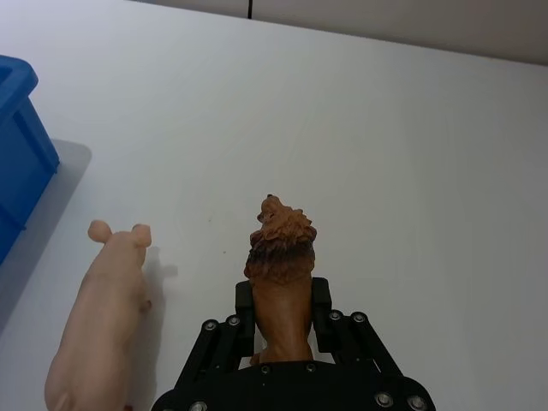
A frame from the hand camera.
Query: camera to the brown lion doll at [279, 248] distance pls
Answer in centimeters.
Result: 15.7 cm
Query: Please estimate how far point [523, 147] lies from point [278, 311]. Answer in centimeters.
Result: 31.6 cm
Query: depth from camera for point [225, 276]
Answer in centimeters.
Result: 21.1 cm
